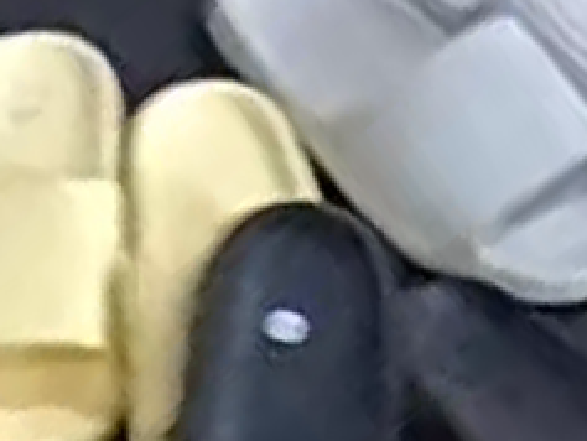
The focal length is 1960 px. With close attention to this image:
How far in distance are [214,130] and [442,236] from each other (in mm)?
124

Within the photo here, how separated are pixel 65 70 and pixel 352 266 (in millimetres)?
212

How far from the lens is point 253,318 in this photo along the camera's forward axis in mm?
831

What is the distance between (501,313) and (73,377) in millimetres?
193

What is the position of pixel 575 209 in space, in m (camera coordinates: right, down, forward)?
(0.131, -0.005, 0.910)

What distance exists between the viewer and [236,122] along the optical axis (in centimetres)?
94.7

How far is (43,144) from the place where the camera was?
0.953 metres

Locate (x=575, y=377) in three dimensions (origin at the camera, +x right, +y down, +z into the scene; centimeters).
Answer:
(12.2, 6.8, 85.0)

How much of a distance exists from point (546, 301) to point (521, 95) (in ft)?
0.352

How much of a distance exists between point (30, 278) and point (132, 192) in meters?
0.087

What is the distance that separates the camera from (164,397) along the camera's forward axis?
2.724 ft

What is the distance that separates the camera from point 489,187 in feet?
2.946

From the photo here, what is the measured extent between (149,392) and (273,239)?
0.085 m

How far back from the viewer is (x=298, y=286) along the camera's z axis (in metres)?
0.831

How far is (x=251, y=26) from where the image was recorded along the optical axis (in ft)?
3.281

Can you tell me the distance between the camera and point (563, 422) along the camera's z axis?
82.0 cm

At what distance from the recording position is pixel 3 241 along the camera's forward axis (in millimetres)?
864

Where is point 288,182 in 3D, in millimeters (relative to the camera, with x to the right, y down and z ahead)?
(-2, -18, 930)
